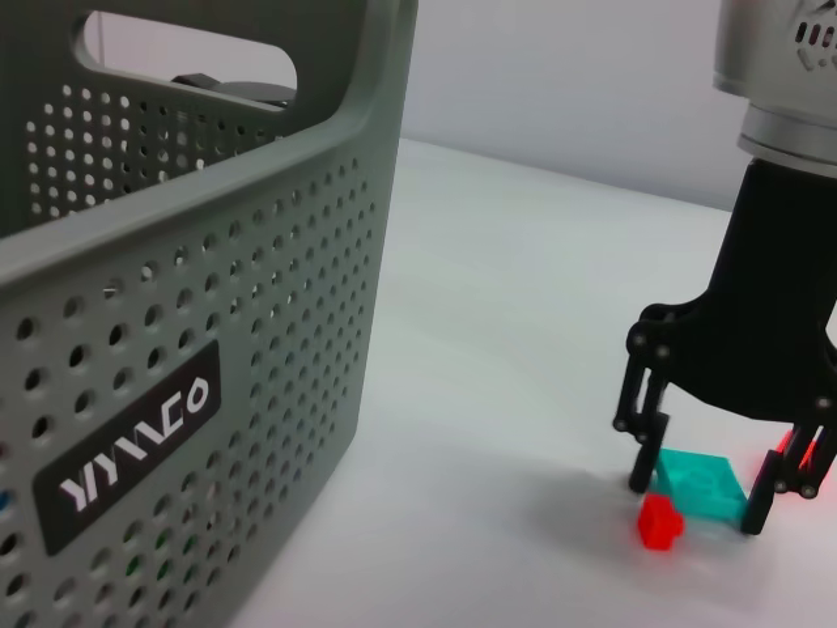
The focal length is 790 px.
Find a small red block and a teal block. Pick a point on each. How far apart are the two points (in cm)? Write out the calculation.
Small red block: pixel (661, 523), depth ≈ 31.1 cm
Teal block: pixel (701, 484), depth ≈ 33.9 cm
Gap in the image plane ≈ 2.7 cm
Depth gap = 33.9 − 31.1 = 2.8 cm
Distance = √(gap in the image plane² + depth gap²) = √(2.7² + 2.8²) = 3.9 cm
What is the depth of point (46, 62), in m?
0.36
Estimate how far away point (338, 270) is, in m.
0.26
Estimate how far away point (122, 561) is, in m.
0.18
